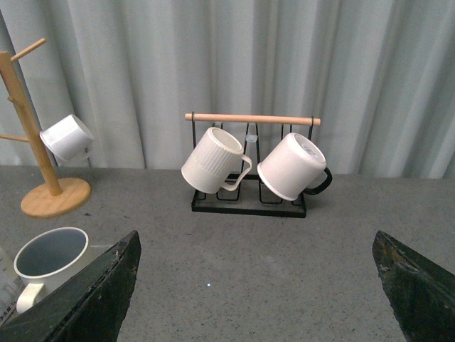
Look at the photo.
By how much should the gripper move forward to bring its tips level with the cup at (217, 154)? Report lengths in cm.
The cup at (217, 154) lies ahead of the gripper tips, along the gripper axis, by 35.3 cm.
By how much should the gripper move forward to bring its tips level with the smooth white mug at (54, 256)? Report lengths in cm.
The smooth white mug at (54, 256) lies ahead of the gripper tips, along the gripper axis, by 19.9 cm.
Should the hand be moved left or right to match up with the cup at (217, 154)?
Relative to the end effector, the cup at (217, 154) falls on the left.
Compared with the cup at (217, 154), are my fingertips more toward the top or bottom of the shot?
The fingertips are closer to the bottom edge than the cup at (217, 154).
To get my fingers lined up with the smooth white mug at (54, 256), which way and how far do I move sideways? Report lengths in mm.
Seen from the wrist camera, the smooth white mug at (54, 256) is offset from the fingertips by 246 mm left.
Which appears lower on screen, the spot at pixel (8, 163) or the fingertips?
In the image, the fingertips appear lower than the spot at pixel (8, 163).
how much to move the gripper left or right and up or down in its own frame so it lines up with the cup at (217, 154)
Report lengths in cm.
The alignment correction needed for the cup at (217, 154) in the tool frame is 2.7 cm left and 14.1 cm down.
